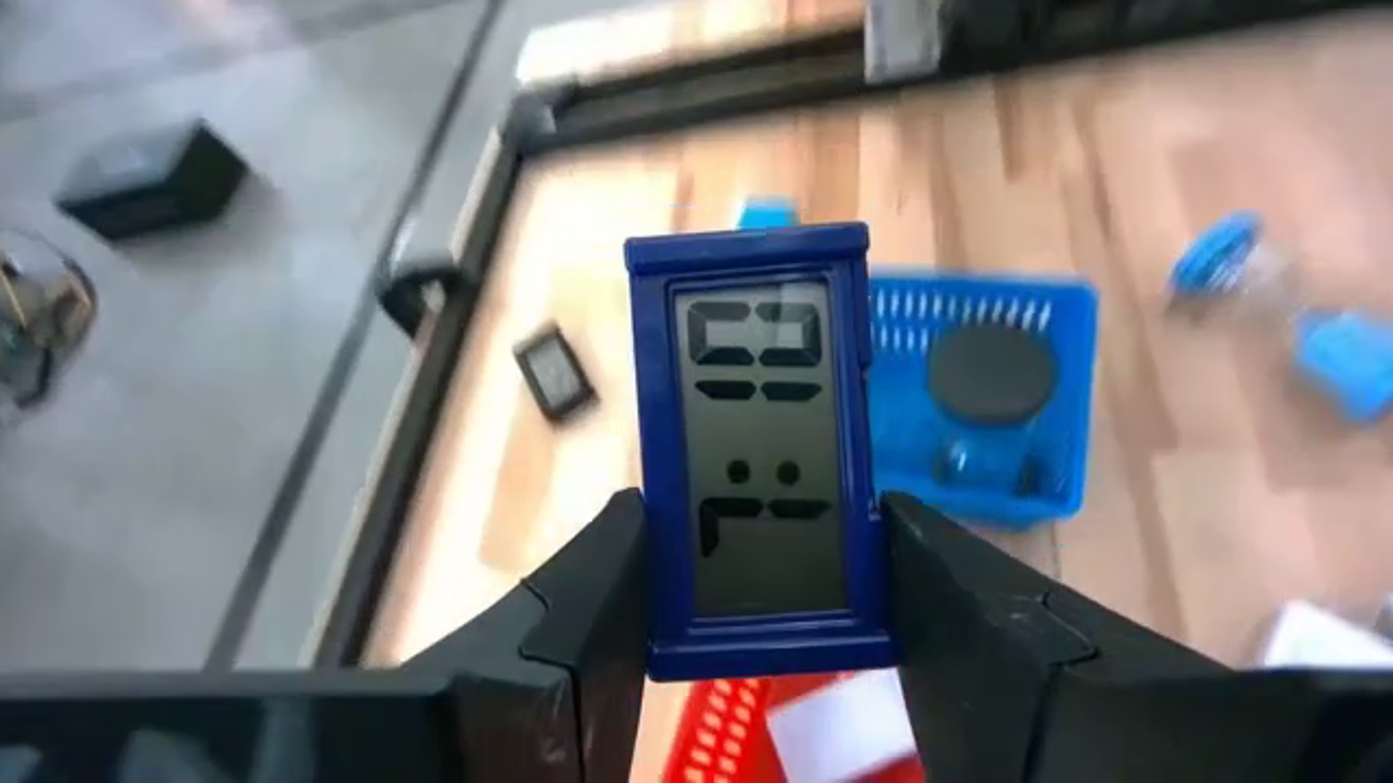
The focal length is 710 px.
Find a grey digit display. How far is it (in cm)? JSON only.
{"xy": [756, 377], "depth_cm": 9.8}
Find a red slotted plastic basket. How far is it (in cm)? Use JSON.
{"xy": [723, 747], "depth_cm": 28.4}
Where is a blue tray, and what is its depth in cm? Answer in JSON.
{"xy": [930, 303], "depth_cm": 34.9}
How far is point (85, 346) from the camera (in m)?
2.26
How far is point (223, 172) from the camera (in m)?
2.41
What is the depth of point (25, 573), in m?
1.82
